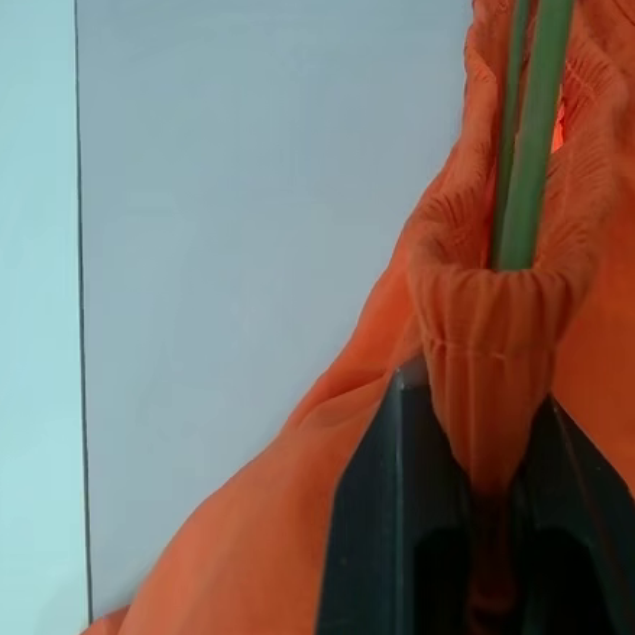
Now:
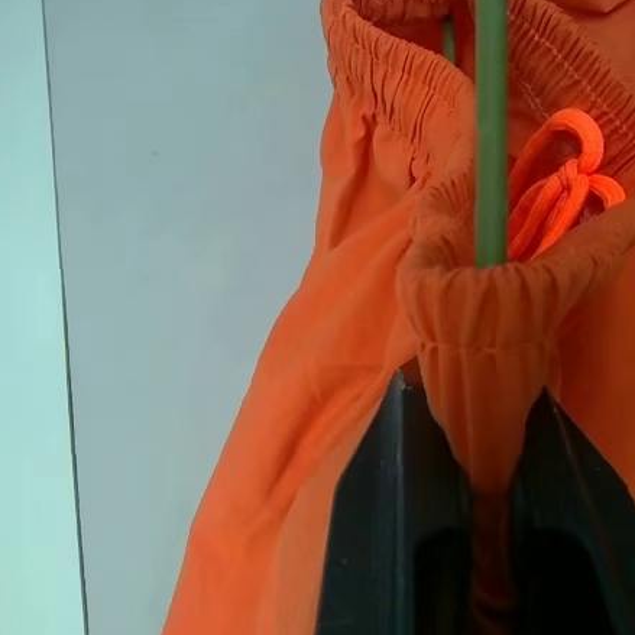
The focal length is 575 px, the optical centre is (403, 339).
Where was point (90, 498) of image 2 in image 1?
[97, 349]
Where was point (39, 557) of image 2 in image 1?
[37, 402]
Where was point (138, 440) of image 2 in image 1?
[155, 295]
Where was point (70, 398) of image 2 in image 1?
[82, 244]
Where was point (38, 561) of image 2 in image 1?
[35, 407]
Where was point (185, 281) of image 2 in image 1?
[223, 135]
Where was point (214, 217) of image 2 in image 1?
[262, 71]
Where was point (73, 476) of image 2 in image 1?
[79, 324]
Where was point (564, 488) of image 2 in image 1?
on the gripper
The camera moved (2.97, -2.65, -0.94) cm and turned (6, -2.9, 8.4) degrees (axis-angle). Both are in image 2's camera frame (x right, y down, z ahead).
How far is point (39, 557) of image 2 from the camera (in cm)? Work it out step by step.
Same point in image 1: (37, 402)
Lens distortion: too large to triangulate
Estimated depth ≈ 28.8 cm
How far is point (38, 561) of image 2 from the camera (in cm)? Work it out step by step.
Same point in image 1: (35, 407)
Lens distortion: too large to triangulate
Estimated depth ≈ 28.8 cm
